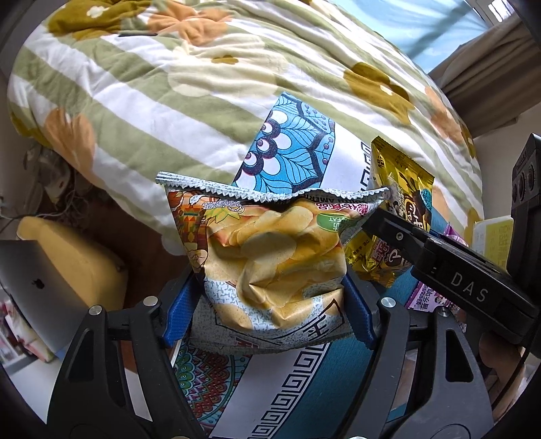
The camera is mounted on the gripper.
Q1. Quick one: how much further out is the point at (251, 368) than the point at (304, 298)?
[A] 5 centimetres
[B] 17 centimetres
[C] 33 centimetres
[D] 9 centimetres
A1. [A] 5 centimetres

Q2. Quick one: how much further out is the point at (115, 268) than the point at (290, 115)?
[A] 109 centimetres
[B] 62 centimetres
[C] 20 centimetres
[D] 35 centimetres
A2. [D] 35 centimetres

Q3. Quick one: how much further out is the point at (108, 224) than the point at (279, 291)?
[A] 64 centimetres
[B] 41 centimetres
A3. [A] 64 centimetres

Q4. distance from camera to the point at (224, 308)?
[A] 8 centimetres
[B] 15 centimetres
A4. [A] 8 centimetres

